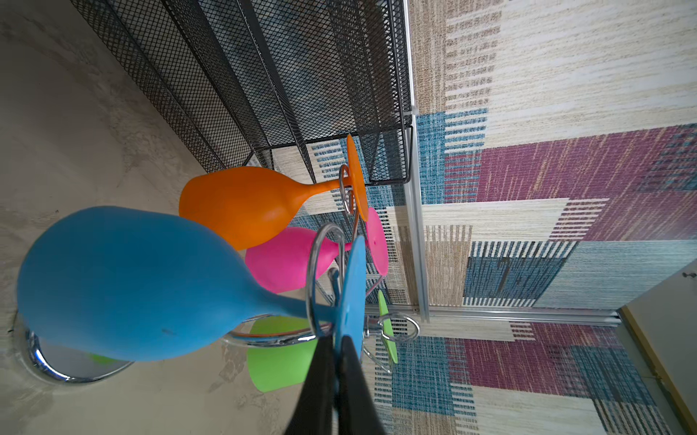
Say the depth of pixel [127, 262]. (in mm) It's roughly 115 millimetres from the lens.
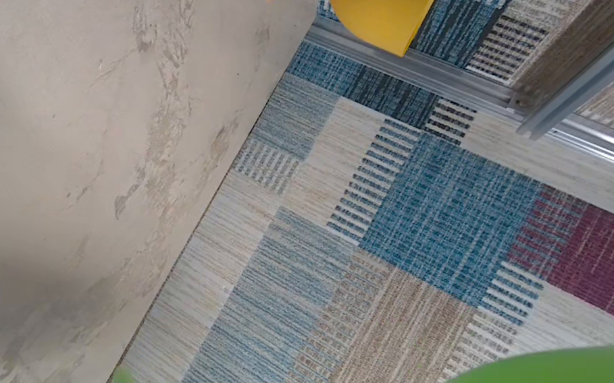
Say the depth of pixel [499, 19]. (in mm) It's roughly 797 millimetres from the lens.
